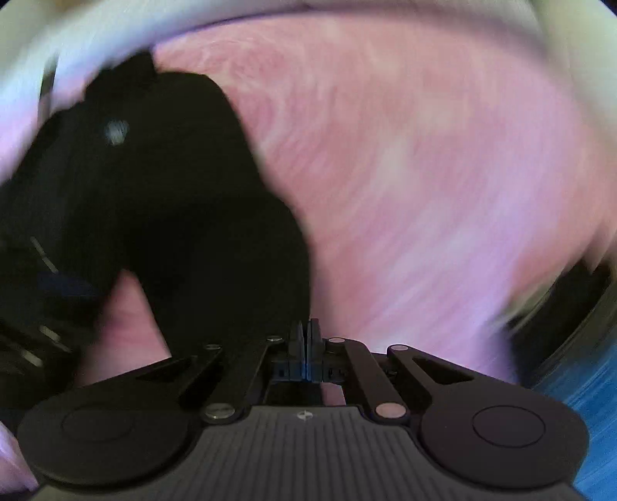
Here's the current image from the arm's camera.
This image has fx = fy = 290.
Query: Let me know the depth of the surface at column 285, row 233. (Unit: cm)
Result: 25.9 cm
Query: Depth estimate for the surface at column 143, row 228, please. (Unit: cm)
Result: 26.4 cm
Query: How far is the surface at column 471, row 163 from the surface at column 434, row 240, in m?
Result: 0.125 m
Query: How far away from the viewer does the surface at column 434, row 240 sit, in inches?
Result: 10.5 in
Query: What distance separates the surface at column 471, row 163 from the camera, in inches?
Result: 11.5 in
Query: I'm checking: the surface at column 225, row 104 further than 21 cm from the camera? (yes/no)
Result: yes
